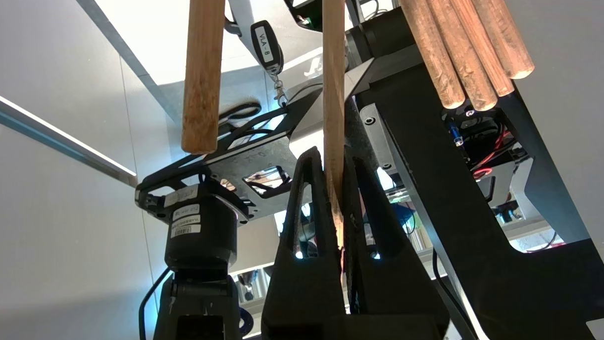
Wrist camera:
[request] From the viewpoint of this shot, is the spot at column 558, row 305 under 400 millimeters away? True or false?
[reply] true
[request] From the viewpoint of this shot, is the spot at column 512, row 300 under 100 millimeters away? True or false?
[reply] false
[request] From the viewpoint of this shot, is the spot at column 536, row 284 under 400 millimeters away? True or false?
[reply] true
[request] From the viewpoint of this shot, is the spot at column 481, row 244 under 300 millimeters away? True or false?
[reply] true
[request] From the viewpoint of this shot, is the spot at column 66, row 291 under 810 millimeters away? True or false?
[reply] true
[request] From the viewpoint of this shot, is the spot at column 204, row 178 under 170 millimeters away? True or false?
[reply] false
